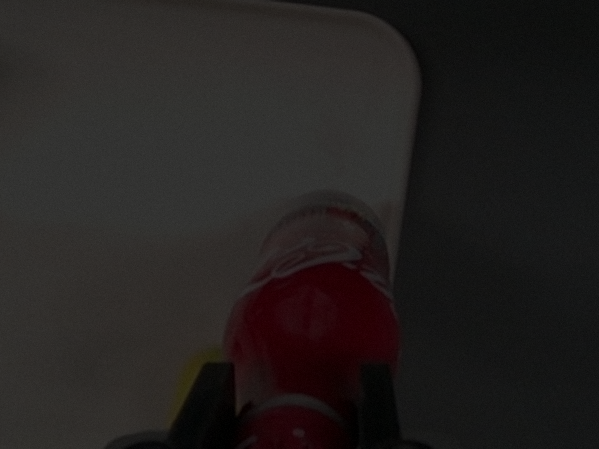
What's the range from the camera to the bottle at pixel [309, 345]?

15.7 cm

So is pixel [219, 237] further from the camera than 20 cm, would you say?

Yes

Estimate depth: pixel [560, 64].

32.7 cm

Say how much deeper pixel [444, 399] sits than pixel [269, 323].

18.8 cm

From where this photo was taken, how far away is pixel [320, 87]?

34.1 cm

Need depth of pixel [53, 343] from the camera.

37.1 cm

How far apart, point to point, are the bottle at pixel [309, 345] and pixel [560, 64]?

23.6 cm

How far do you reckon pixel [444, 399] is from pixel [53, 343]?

20.2 cm

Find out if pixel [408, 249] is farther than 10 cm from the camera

Yes

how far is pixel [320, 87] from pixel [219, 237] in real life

9.1 cm

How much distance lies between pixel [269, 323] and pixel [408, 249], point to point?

19.3 cm

